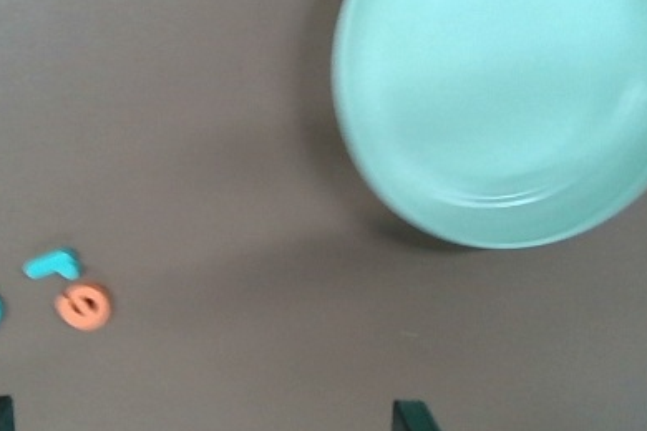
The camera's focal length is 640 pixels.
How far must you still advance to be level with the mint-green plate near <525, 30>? 19 centimeters
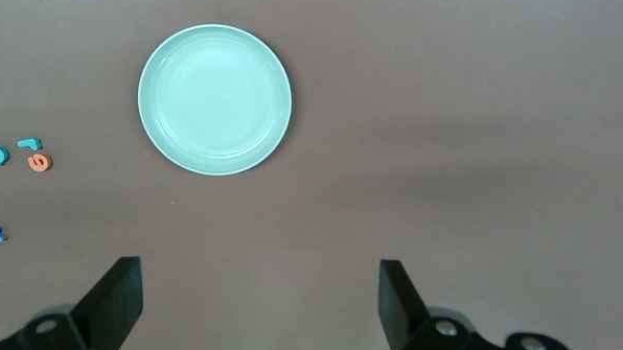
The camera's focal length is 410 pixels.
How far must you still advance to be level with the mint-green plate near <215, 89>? 39 centimeters
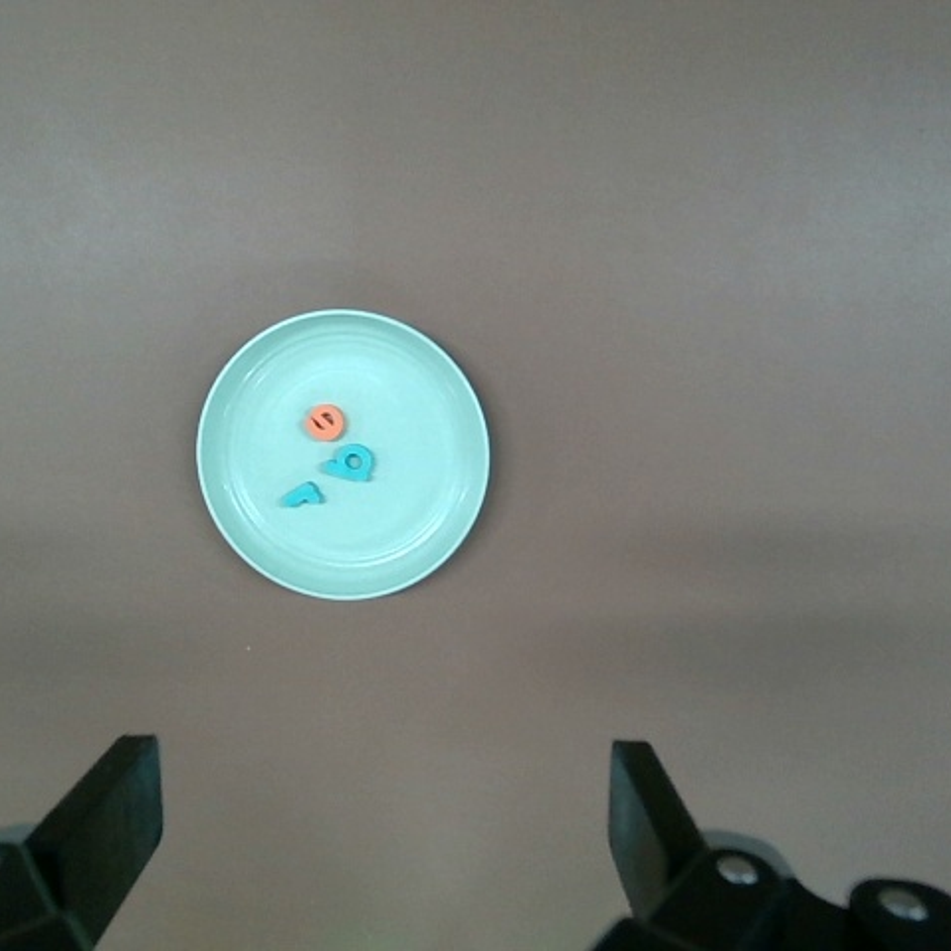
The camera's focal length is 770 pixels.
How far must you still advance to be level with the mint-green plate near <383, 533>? 38 centimeters
